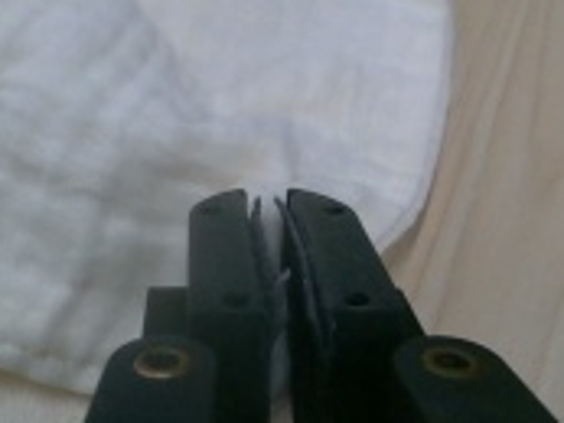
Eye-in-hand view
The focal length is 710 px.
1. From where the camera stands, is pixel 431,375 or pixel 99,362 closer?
pixel 431,375
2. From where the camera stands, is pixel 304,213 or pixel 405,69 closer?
pixel 304,213
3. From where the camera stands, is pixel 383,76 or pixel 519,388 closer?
pixel 519,388
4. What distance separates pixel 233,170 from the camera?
~4.7 in
